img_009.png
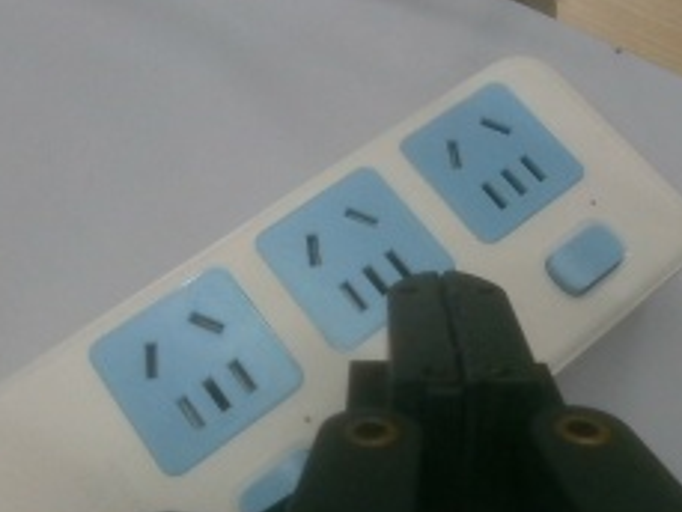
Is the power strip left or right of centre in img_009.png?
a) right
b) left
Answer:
b)
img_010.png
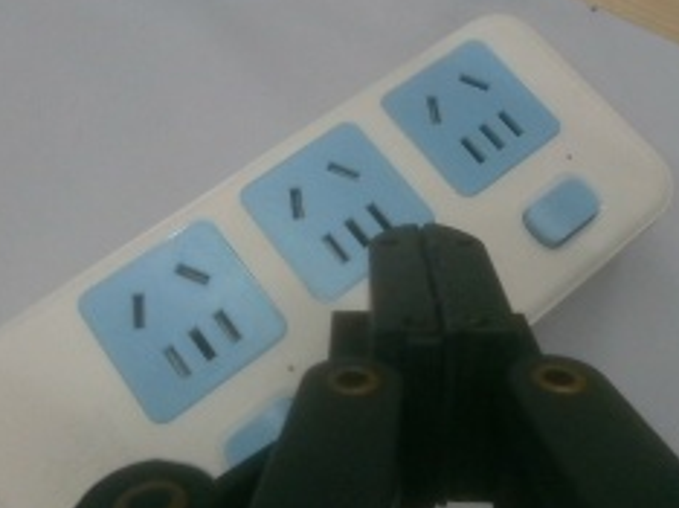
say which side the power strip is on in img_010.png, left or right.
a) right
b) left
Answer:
b)
